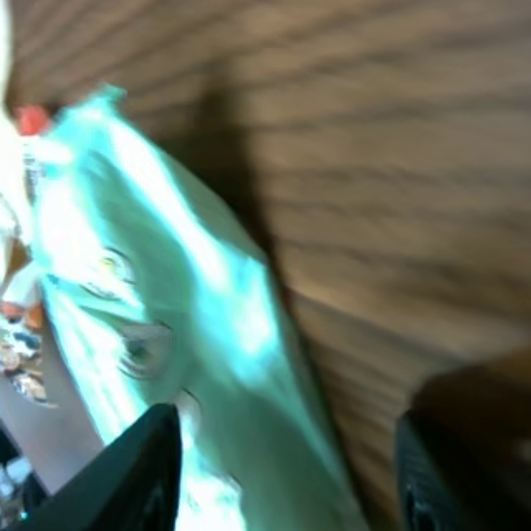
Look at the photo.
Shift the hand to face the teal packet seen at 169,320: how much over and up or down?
left: 1.0 inches and up: 0.4 inches
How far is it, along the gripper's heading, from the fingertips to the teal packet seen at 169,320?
approx. 0.8 inches
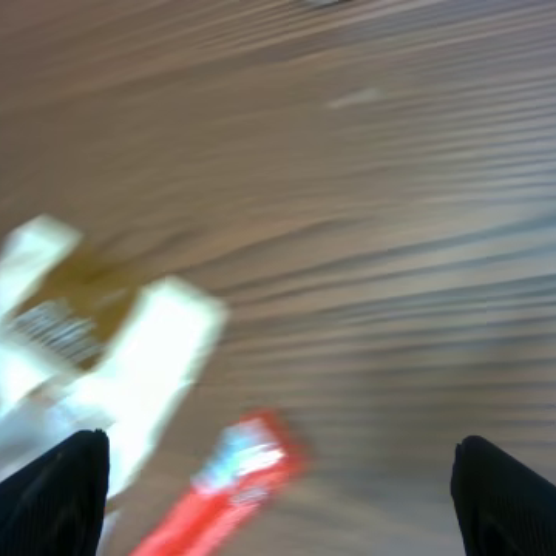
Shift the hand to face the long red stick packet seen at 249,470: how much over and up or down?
left: 0.7 inches and down: 4.3 inches
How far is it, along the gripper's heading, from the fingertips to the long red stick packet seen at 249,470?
approx. 4.0 inches
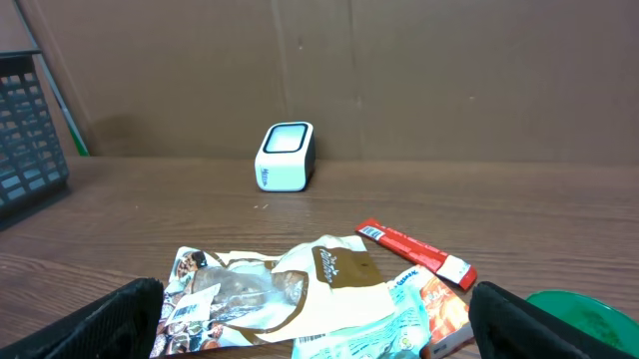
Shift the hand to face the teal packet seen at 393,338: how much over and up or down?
right: 2.2 inches and down: 5.4 inches
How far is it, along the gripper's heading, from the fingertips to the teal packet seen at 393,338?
approx. 3.8 inches
